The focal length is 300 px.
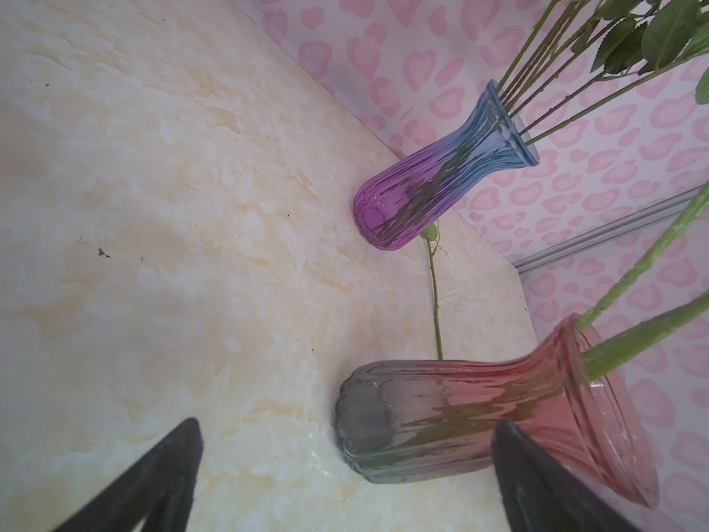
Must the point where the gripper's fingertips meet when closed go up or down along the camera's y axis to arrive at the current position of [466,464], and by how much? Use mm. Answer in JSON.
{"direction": "down", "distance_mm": 82}

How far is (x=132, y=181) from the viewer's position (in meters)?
0.245

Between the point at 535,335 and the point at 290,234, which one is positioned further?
the point at 535,335

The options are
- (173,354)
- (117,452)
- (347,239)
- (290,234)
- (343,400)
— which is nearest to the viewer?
(117,452)

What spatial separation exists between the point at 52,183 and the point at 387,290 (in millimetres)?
360

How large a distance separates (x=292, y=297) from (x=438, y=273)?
327 mm

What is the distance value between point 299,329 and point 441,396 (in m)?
0.148

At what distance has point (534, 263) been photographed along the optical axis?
89.9 cm

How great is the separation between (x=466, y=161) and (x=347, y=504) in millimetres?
355

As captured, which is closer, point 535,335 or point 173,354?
point 173,354

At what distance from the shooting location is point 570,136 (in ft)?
2.038

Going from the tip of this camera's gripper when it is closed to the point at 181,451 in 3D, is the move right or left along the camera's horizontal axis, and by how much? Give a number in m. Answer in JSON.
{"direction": "left", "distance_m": 0.044}

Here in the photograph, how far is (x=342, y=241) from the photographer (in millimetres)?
406

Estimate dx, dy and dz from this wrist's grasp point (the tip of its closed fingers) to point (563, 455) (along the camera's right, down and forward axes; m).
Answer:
(0.123, 0.050, 0.080)

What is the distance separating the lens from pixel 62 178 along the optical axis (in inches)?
8.36

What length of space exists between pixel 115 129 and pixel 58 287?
0.459ft

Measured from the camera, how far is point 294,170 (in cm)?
39.1

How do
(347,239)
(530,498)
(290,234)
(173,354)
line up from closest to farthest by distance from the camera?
(530,498) < (173,354) < (290,234) < (347,239)

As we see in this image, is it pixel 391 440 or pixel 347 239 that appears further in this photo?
pixel 347 239

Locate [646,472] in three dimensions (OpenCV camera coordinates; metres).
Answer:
(0.169, 0.112, 0.180)

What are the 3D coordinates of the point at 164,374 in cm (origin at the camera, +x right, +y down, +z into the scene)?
(-13.9, 7.4, 21.3)

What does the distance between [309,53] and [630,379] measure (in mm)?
910

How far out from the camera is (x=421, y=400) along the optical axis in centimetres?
24.2

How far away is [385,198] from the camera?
40.7 centimetres

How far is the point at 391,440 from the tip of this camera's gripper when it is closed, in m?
0.179

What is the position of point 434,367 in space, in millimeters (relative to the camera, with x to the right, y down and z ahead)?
(68, 80, 256)

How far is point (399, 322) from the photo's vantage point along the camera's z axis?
0.424 meters
